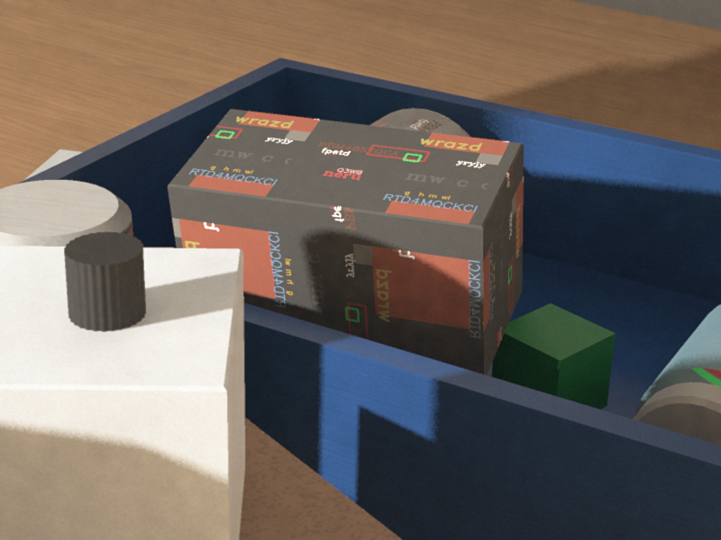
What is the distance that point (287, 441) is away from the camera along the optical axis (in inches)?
21.61

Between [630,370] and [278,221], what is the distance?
18.4 cm

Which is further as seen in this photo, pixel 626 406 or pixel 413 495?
pixel 626 406

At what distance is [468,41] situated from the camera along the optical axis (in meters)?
1.090

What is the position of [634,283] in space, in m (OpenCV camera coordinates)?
(0.134, 0.007, 0.734)

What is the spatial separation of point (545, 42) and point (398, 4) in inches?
5.42

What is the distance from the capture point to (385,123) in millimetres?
718

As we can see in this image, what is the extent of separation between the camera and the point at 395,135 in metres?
0.600

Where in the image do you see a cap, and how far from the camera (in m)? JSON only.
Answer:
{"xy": [105, 281], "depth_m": 0.358}

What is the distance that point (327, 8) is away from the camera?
1.157 meters

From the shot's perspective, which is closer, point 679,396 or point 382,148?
point 679,396

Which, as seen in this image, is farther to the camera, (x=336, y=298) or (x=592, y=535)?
(x=336, y=298)

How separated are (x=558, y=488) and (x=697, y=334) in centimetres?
11.8

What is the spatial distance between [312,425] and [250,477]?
0.104 meters

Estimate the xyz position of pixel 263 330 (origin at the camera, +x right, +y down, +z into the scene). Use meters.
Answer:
(-0.035, 0.022, 0.535)

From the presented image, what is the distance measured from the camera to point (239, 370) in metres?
0.397

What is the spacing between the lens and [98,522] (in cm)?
35.7

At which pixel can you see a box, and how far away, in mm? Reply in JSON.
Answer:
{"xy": [364, 228], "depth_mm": 559}

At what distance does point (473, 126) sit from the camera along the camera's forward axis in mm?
749
